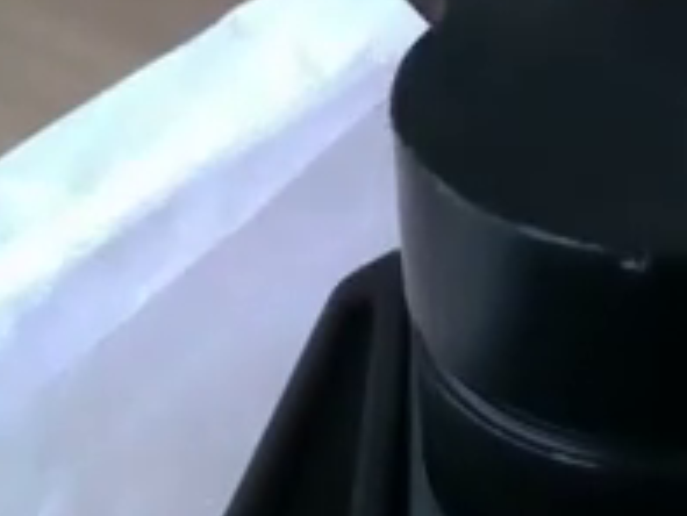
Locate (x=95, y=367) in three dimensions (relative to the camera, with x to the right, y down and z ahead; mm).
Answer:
(-55, 25, 266)

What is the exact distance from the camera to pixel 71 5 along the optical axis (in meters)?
0.540

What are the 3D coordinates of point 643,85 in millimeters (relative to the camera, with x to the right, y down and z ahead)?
(20, -12, 76)

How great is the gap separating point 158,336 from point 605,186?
0.682ft

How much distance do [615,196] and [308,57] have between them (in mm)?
195

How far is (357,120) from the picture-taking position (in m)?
0.265

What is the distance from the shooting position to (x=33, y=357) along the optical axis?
0.842 feet

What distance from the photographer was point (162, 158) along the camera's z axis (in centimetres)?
25.3

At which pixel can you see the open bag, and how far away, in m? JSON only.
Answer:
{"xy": [40, 427], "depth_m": 0.266}

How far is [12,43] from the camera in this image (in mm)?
529

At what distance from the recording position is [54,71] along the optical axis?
1.643 feet

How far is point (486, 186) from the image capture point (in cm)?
7.0

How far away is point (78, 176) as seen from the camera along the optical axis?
24.8 centimetres
